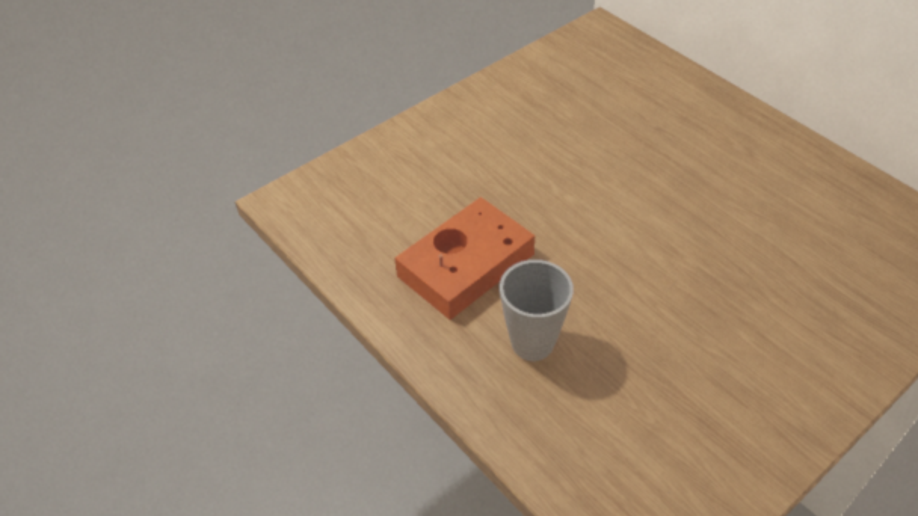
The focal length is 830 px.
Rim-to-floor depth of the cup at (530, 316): 0.097 m
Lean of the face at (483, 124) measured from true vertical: 90°
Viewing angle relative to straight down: 41°
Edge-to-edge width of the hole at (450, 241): 0.043 m
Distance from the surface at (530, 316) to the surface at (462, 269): 0.156 m
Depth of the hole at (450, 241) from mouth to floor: 0.028 m
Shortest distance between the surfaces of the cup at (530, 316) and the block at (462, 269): 0.060 m
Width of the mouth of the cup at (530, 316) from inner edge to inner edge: 0.071 m
